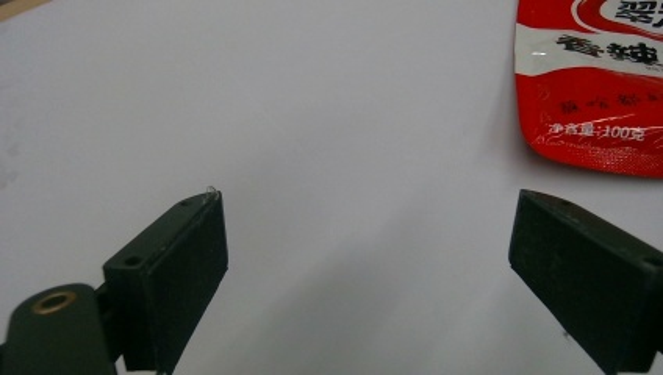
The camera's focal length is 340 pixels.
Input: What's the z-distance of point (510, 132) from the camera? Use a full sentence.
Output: The scene depth at point (510, 132) is 0.178 meters.
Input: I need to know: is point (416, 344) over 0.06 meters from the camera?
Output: yes
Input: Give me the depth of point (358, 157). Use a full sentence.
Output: Point (358, 157) sits 0.176 meters from the camera.
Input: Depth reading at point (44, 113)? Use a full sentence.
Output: From the viewpoint of this photo, point (44, 113) is 0.213 meters away.
